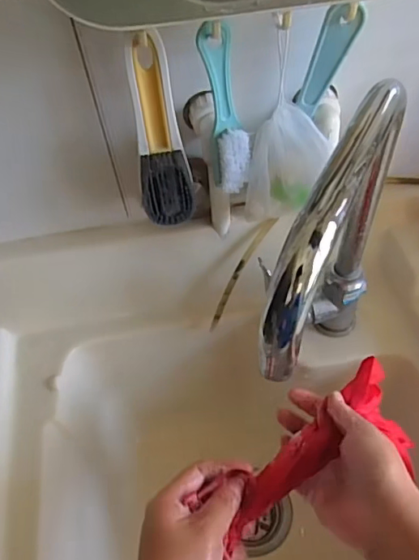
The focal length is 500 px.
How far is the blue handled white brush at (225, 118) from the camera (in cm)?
42.3
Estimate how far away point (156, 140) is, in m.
0.416
